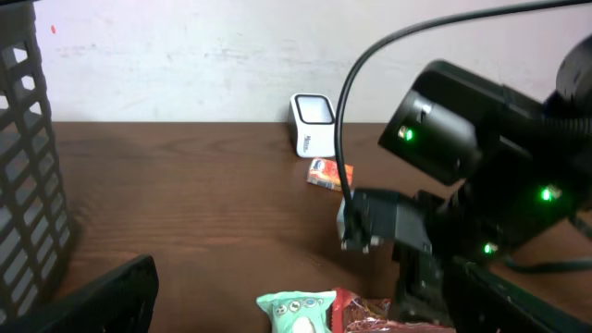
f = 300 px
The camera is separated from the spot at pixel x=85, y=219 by 38.9 cm.
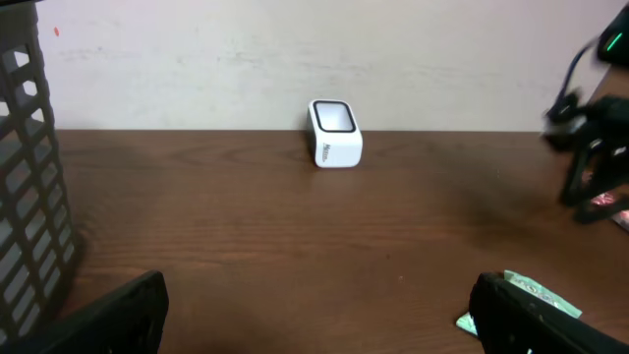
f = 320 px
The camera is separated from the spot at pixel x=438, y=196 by 57.3 cm.
